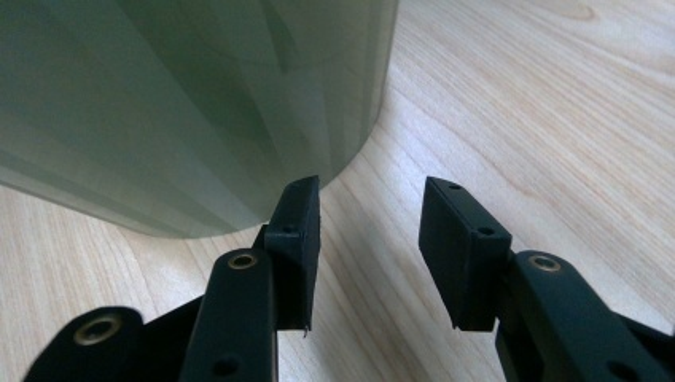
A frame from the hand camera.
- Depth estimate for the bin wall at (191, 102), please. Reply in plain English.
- The camera is 7.7 cm from the bin wall at (191, 102).
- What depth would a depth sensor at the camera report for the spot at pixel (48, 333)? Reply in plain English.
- That's 12.7 cm.
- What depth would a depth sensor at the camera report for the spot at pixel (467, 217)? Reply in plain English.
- Roughly 7.6 cm.
